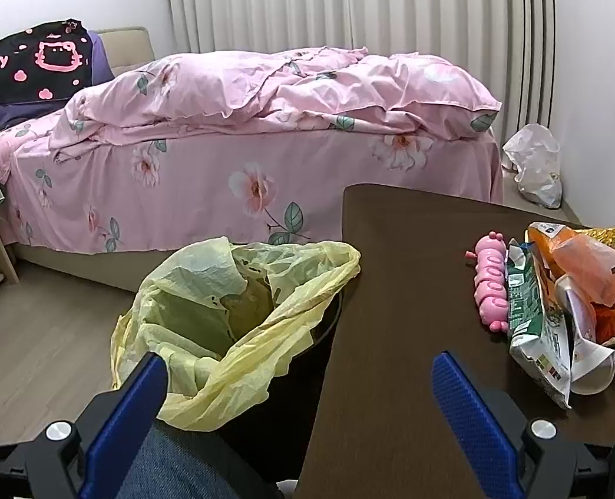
How big is the depth gap between the spot at (521, 12) and the spot at (60, 269)? (in m) Digits only.
Answer:
0.391
What distance separates the spot at (66, 122) from the camera? (in m) Digits only.
Answer:
0.857
I want to know how far the spot at (23, 122) is from the spot at (248, 185). (in m) Digits only.
Answer:
1.237
Give the depth of the spot at (23, 122) relative to the camera. (in m) Digits only.
Answer:
1.136
Are the camera and the spot at (545, 13) more than 3.3 metres apart?
Answer:
No.
Find the depth of the spot at (248, 185). (in m) Digits only.
Answer:
0.756
Estimate the distance between the camera and the spot at (154, 89). (in m) Digits only.
Answer:
0.714
How far is the spot at (60, 269) located from the spot at (545, 13)? (in m) Digits only.
Answer:
2.978
